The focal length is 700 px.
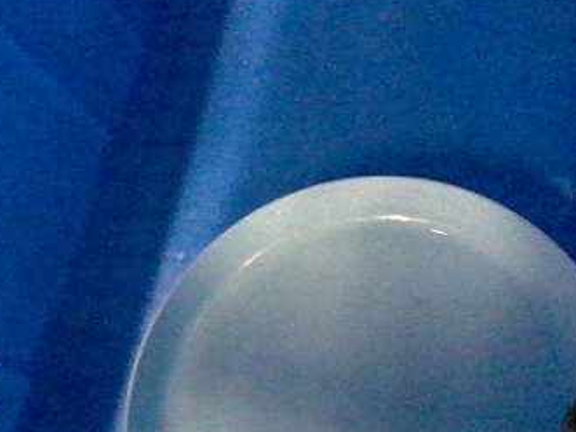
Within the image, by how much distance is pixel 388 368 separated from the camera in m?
0.276

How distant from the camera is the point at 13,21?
0.322 meters

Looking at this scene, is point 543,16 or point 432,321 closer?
point 432,321

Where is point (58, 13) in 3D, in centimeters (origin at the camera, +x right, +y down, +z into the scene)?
(-11.8, -10.4, 35.0)

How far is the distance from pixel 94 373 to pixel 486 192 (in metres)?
0.197

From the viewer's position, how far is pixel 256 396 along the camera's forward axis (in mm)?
288

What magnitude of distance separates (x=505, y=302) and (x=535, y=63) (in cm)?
11.8

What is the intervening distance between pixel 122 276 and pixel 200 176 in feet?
0.217

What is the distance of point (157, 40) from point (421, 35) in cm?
16.1

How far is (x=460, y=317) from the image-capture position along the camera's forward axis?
0.275m

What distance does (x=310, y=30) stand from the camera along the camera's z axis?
38.4 cm

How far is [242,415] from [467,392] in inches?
3.51

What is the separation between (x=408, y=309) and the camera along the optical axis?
284 mm

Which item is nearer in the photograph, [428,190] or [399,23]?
[428,190]

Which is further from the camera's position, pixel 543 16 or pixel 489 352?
pixel 543 16

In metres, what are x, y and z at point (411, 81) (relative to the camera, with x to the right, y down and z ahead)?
(0.059, -0.065, 0.347)

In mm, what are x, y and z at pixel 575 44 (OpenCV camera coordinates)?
(125, -75, 323)

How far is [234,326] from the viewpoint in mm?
304

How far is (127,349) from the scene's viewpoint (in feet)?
1.072

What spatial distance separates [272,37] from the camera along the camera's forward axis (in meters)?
0.391
